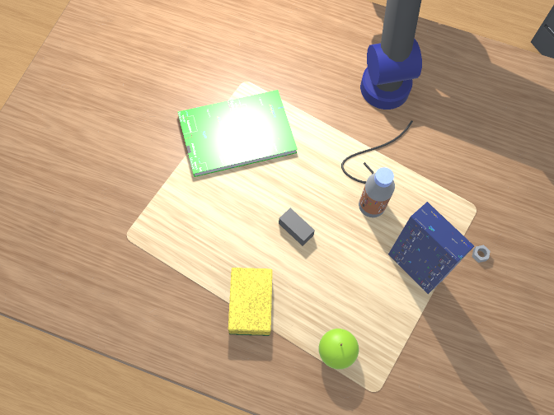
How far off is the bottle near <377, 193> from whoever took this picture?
1.077 meters

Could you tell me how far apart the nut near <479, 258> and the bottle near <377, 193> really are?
0.220 meters

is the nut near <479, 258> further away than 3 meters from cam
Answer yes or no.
no

